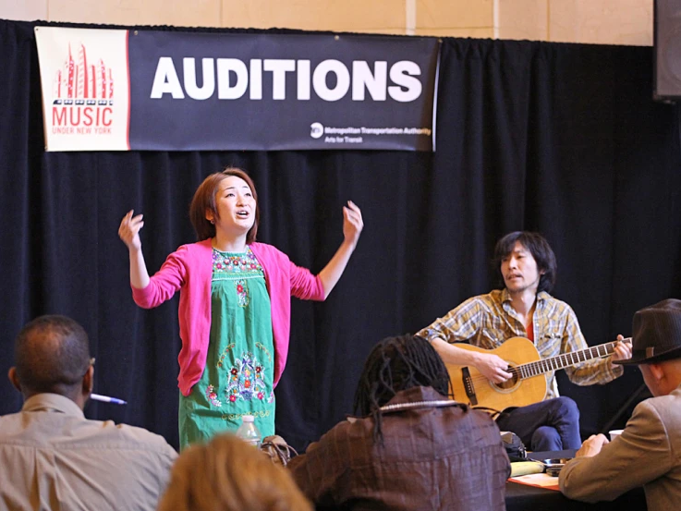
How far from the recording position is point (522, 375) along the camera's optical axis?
7.61m

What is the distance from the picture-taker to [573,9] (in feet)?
34.7

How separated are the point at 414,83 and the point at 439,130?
36cm

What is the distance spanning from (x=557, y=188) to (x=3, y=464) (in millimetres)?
7131

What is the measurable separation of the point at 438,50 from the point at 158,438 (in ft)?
21.4

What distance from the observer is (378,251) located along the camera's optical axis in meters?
9.89

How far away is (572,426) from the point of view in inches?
287

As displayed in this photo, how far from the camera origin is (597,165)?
10133mm

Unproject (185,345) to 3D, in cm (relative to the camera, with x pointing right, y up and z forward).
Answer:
(-55, -32, 620)

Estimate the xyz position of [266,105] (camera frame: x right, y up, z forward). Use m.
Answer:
(-0.40, 0.81, 9.41)

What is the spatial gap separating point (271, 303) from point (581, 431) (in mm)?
4216

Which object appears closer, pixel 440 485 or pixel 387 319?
pixel 440 485

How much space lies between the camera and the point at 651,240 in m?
10.2

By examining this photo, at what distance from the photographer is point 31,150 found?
9.06m

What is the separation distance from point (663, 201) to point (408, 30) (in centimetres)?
181

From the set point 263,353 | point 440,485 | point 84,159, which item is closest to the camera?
point 440,485

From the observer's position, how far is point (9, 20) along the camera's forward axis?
29.1 ft

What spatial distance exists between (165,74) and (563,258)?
2591 mm

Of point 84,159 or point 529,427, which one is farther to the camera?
point 84,159

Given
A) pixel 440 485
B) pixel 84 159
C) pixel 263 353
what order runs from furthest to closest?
pixel 84 159
pixel 263 353
pixel 440 485

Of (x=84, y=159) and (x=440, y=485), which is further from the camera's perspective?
(x=84, y=159)

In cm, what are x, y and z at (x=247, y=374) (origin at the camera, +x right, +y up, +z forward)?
(-33, -43, 622)

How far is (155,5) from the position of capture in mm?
10016
